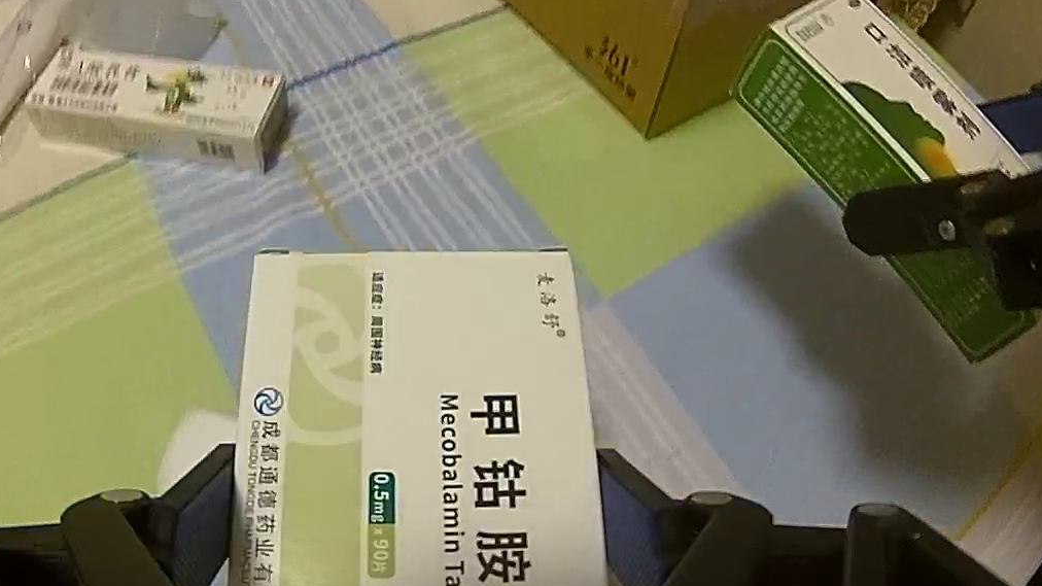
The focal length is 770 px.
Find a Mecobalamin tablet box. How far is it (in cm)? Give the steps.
Pixel: (429, 441)
Endpoints: (234, 462), (597, 466)
Apparent size = √((597 − 234)² + (466 − 462)²) = 363 px
Physical size ≈ 6.7 cm
Depth = focal length × physical size ÷ apparent size = 770 × 6.7 ÷ 363 = 14.2 cm
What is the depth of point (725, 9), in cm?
29.2
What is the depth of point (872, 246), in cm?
18.2
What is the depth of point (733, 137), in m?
0.350
